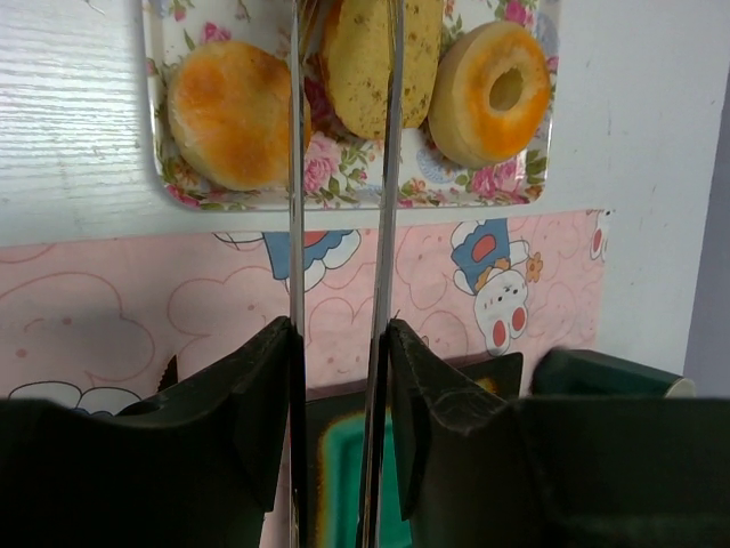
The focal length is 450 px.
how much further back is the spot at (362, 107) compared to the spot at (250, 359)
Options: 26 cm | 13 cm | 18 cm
13 cm
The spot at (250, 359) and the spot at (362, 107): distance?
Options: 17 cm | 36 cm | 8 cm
17 cm
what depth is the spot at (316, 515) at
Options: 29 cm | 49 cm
29 cm
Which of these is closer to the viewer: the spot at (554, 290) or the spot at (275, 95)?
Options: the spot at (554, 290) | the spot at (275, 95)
the spot at (275, 95)
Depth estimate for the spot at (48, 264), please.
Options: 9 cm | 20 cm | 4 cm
20 cm
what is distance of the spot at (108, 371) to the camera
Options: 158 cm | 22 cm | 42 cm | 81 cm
22 cm
